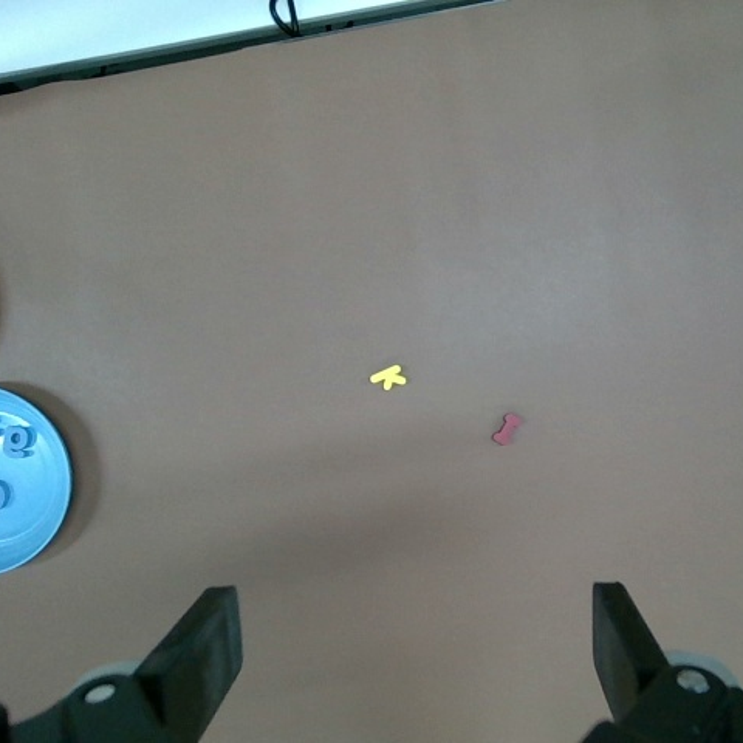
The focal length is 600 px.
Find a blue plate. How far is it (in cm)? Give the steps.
Pixel: (14, 468)
Edge pixels: (14, 395), (14, 567)
Apparent size = 567 - 395 = 172 px
Real size: about 17.9 cm
Distance = focal length * real size / apparent size = 600 * 17.9 / 172 = 62.4 cm
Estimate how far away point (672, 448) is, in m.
0.627
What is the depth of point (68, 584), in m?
0.635
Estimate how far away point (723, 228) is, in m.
0.617
